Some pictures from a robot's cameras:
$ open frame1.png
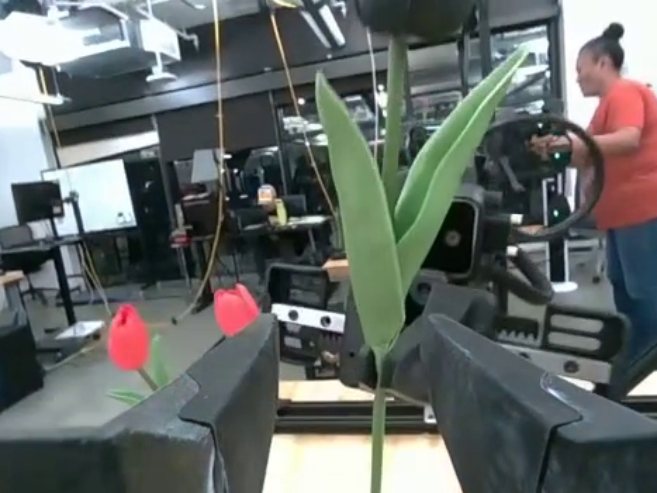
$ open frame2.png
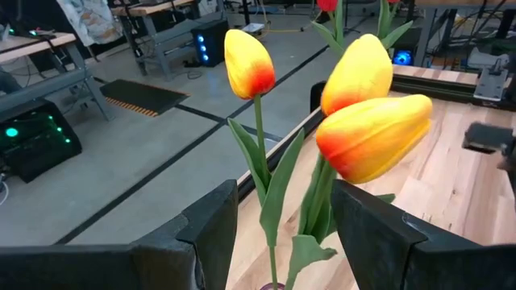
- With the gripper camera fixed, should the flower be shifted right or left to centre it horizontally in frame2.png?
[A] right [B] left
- [B]
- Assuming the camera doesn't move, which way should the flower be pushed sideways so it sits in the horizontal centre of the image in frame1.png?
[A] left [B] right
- [B]
